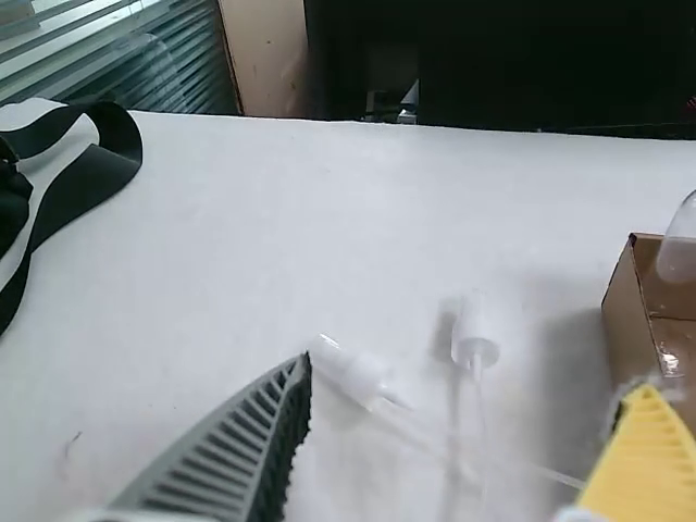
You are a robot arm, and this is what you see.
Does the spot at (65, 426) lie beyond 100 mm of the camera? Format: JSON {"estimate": true}
